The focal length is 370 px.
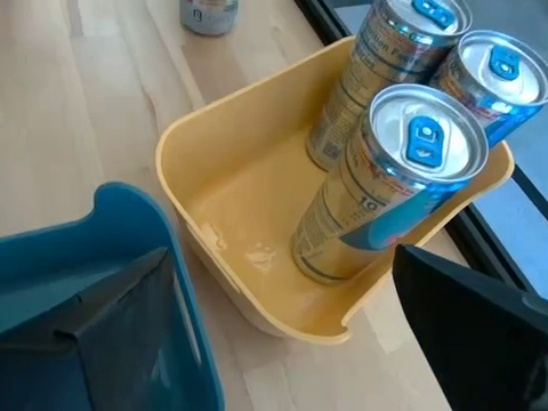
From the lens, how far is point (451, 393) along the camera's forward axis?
3.35 inches

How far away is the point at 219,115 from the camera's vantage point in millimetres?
222

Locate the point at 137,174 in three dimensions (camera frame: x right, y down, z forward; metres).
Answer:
(-0.103, -0.024, 0.273)

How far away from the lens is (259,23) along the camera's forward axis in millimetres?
385

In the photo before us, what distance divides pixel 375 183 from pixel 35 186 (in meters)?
0.23

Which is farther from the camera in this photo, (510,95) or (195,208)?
(195,208)

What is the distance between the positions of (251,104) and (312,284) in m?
0.13

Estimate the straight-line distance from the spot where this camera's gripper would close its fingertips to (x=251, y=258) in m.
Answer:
0.15

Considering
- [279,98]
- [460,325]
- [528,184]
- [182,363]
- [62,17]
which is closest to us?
[460,325]

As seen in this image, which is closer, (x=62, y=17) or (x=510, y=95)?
(x=510, y=95)

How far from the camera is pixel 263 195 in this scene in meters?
0.28

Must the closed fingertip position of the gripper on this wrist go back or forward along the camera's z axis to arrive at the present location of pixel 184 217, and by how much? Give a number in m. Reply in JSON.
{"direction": "forward", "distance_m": 0.070}

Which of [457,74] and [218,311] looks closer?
[457,74]

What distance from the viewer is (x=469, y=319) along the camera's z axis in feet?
0.26

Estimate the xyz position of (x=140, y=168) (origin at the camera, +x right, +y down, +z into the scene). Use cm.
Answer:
(-10.2, -2.8, 27.6)

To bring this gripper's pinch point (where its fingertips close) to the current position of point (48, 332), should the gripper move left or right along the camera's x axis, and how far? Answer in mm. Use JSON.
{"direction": "left", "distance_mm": 39}

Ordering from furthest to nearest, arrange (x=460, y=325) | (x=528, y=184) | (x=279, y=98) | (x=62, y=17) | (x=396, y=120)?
(x=528, y=184)
(x=62, y=17)
(x=279, y=98)
(x=396, y=120)
(x=460, y=325)

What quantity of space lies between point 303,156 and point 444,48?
13.3 centimetres

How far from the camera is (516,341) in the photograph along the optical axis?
6.8 centimetres

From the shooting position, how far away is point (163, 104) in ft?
1.01

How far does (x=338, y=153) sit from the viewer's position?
11.26 inches

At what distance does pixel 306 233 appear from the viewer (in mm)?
237

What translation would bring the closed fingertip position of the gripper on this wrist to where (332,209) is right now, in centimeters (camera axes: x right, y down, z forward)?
(2.8, -1.6, 8.9)

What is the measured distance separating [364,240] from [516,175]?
170.1cm

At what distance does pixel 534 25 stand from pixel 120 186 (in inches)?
109.40

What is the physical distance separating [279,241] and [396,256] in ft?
0.54

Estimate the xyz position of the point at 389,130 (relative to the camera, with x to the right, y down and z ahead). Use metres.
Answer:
(0.048, -0.031, 0.158)
